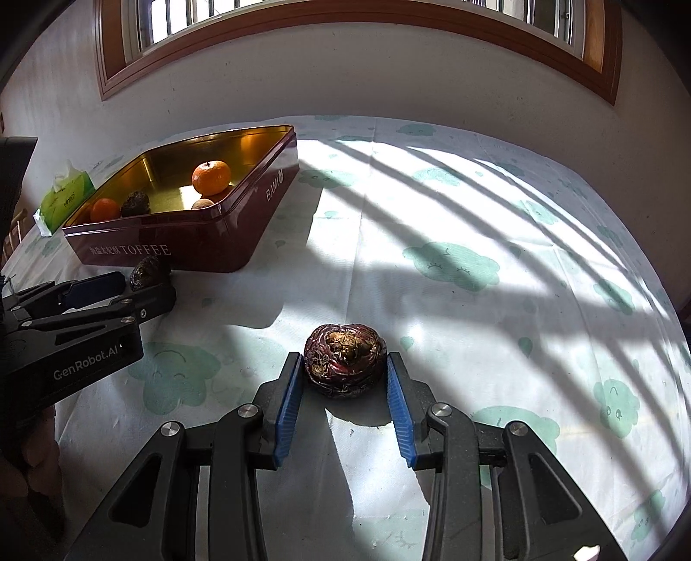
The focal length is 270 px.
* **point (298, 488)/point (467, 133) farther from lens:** Point (467, 133)
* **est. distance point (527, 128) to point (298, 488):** 734 mm
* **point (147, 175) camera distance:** 275 mm
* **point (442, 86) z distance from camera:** 416 mm
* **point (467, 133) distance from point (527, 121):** 241 mm
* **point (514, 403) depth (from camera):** 109 mm
